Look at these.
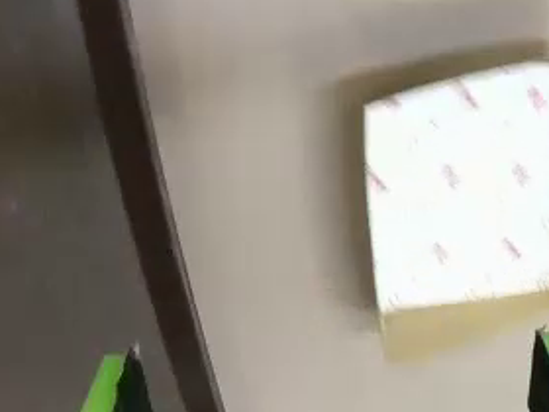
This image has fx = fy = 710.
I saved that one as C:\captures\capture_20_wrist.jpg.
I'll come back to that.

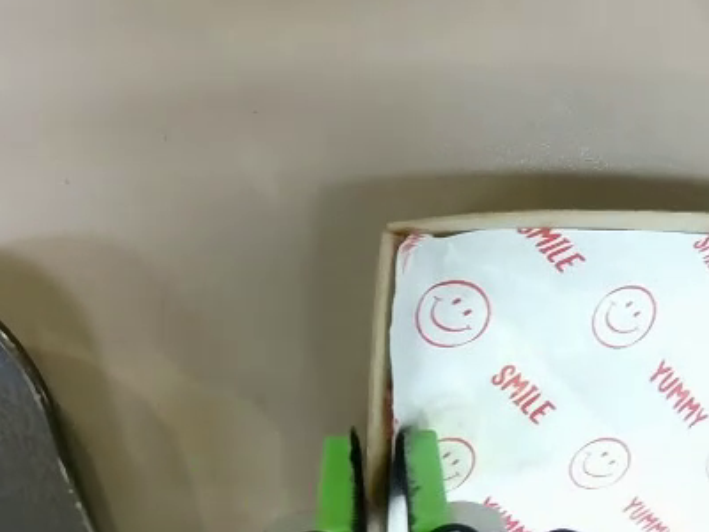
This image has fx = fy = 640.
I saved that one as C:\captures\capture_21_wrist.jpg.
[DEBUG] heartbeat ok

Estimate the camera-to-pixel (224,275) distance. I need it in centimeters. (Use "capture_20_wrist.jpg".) Maybe 34.2cm.
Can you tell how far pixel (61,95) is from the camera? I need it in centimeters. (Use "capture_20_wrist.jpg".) Around 27.7cm.
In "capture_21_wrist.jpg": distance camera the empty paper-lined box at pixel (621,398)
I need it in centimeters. I'd say 15.6cm.
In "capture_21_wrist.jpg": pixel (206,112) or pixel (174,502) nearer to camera Pretty sure it's pixel (206,112).
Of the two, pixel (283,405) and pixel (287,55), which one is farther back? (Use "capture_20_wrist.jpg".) Probably pixel (283,405).
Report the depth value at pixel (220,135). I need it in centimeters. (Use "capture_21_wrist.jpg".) Its depth is about 14.9cm.
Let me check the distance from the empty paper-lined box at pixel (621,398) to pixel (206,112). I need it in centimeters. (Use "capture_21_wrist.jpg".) The distance is about 12.7cm.
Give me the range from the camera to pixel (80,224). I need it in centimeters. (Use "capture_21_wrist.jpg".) 15.3cm or so.
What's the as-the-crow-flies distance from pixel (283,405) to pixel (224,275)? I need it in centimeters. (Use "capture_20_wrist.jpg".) 9.5cm or so.
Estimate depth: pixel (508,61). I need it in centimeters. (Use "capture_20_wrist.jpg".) Around 33.9cm.
